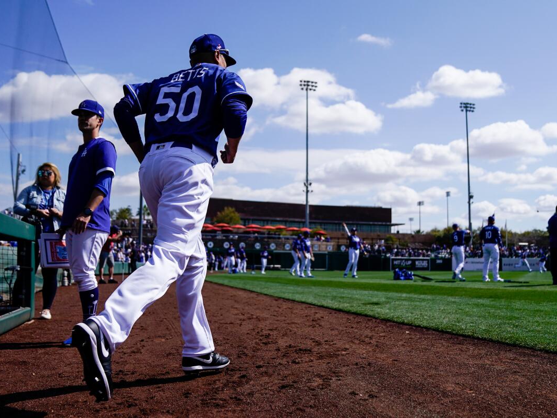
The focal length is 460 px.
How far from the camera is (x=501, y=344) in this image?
12.5ft

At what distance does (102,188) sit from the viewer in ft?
11.6

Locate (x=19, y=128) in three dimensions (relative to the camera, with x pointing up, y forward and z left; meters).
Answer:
(1.40, 7.97, 4.49)

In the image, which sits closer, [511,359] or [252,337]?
[511,359]

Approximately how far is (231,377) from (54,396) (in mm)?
976

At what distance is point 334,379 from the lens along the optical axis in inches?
106

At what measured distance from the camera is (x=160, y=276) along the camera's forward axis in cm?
231

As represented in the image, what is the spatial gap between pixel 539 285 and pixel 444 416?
35.8ft

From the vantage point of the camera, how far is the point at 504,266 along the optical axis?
89.7ft

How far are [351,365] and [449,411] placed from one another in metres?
0.99

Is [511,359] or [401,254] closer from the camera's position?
[511,359]

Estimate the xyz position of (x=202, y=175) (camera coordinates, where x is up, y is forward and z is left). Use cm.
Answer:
(19, 261, 43)

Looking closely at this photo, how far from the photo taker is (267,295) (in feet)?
30.9

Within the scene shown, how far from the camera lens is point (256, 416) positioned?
210 cm

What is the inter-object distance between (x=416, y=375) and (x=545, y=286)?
9856 mm

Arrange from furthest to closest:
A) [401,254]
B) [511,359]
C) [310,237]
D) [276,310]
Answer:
[310,237] → [401,254] → [276,310] → [511,359]

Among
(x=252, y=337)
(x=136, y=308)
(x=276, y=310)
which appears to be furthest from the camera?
(x=276, y=310)

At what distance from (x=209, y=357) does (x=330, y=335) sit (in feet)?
5.79

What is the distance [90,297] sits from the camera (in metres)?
3.78

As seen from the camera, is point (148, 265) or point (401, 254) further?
point (401, 254)

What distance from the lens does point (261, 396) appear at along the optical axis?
240 cm

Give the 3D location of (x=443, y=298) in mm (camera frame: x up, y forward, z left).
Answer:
(-1606, 8327, -2971)

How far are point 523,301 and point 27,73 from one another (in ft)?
30.6
